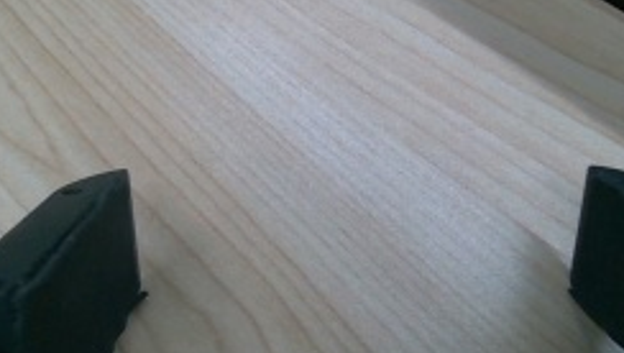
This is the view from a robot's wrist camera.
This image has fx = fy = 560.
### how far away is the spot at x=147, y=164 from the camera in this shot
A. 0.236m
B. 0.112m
B

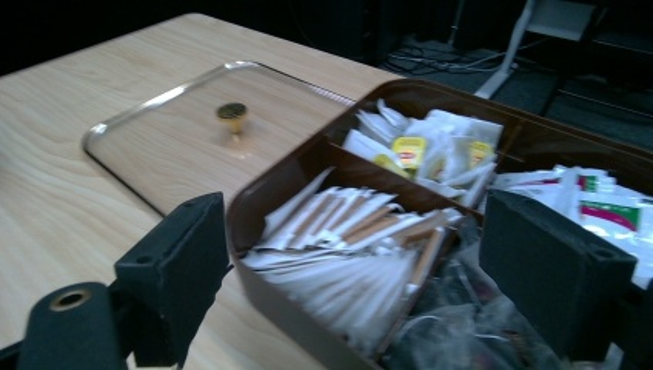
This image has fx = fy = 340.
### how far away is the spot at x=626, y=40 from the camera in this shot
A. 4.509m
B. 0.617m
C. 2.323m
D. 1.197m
D

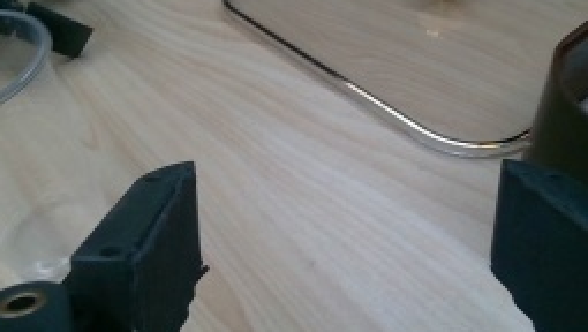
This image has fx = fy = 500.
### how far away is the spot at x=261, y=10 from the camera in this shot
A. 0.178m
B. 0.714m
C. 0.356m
C

